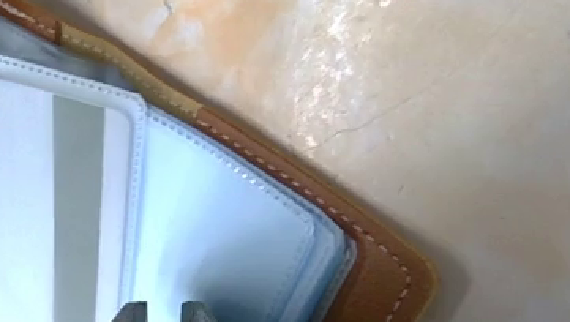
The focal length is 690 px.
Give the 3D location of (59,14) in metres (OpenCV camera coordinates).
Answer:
(-0.055, -0.036, 0.165)

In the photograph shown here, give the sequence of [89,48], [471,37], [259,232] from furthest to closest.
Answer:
[89,48] > [259,232] > [471,37]

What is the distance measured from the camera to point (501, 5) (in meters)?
0.106

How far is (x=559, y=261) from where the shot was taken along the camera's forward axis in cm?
10.7

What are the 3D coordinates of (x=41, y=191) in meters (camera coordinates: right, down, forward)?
(-0.058, 0.007, 0.156)

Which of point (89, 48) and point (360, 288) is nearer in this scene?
point (360, 288)

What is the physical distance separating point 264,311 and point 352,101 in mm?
44

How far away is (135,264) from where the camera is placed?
0.154m

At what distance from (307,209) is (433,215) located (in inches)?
0.89

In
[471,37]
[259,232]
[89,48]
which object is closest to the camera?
[471,37]

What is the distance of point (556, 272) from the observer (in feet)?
0.354

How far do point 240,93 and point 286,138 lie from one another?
13 millimetres

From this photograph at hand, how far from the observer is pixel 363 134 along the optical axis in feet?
0.402

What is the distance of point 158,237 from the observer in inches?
5.80

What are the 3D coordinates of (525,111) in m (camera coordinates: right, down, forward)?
(0.034, -0.007, 0.107)

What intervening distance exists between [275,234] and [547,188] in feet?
0.158

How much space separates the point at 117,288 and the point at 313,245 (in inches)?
2.22

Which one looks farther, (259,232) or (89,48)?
(89,48)

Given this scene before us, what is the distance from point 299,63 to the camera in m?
0.128

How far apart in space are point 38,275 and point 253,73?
0.257ft

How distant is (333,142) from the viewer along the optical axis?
4.97 inches

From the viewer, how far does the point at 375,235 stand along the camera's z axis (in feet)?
0.401
